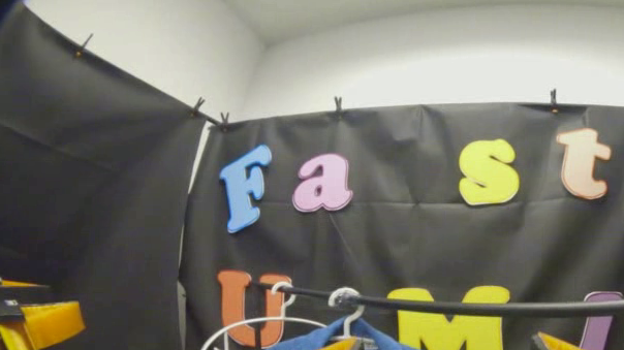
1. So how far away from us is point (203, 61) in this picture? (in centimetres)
approximately 214.5 cm
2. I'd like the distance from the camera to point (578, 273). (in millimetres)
approximately 661 mm
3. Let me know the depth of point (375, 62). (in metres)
approximately 2.029 m
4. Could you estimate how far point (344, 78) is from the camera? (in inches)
approximately 81.0 in
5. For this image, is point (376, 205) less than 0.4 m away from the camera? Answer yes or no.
no
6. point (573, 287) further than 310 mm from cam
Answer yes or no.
yes
